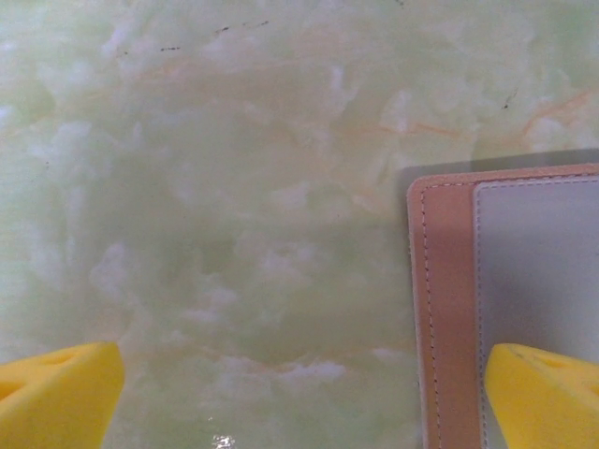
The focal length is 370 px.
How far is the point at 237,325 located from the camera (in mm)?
102

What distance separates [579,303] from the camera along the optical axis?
0.311 ft

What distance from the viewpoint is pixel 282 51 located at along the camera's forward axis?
0.106 m

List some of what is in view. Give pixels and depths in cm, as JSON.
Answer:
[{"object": "table", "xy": [234, 186], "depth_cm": 10.4}]

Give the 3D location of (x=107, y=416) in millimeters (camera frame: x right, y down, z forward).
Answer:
(-46, 46, 88)

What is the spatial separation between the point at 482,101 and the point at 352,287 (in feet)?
0.208

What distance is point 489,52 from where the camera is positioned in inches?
4.04

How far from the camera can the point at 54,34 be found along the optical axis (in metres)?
0.109

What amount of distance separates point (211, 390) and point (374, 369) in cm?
4.6

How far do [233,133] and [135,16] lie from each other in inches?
1.85

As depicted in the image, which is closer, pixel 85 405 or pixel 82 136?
pixel 85 405

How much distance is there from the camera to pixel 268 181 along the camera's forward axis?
104 mm

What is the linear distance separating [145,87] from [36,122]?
35 millimetres

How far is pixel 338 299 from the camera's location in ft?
0.332

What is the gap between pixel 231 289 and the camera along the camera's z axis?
103mm

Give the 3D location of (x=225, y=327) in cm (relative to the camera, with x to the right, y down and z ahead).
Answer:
(-2.1, 2.9, 10.2)

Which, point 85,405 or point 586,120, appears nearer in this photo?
point 85,405
